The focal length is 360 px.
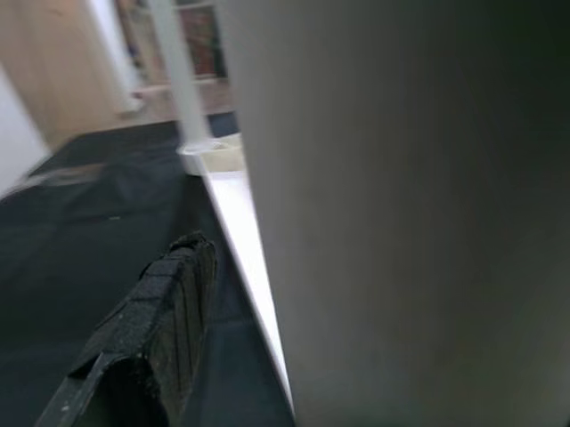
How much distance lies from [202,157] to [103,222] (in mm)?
128

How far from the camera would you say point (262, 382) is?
0.666ft

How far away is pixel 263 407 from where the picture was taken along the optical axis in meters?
0.192

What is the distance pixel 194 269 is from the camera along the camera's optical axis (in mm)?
84

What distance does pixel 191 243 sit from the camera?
0.100 metres

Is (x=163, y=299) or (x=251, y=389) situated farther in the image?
(x=251, y=389)

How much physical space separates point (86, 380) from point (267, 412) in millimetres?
157

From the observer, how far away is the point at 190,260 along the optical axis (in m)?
0.086

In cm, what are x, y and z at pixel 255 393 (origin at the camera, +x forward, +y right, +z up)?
(19.9, -1.7, -10.3)

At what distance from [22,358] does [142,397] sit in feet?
0.830

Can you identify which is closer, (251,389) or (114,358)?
(114,358)

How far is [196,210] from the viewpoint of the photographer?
36.9cm

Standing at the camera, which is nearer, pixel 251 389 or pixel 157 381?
pixel 157 381

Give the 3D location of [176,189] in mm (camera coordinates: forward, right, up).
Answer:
(408, -125, 20)

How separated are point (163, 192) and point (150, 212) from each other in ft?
0.126

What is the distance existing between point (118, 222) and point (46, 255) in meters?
0.070

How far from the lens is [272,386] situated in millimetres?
200

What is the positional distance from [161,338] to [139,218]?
1.093ft

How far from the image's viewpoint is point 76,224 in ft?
1.243

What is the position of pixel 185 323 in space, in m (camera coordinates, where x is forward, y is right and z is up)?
(0.073, -0.021, -0.024)

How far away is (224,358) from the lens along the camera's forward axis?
0.718ft
